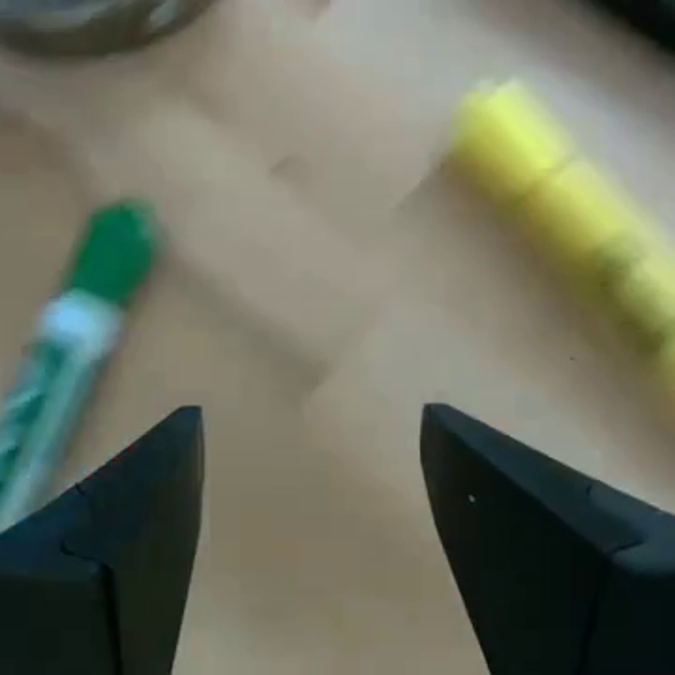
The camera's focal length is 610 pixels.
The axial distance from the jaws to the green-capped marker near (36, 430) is 2.6 centimeters.
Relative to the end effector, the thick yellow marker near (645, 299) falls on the right.
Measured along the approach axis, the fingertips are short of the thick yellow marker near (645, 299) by 3.8 centimeters.
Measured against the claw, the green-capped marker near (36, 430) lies left.
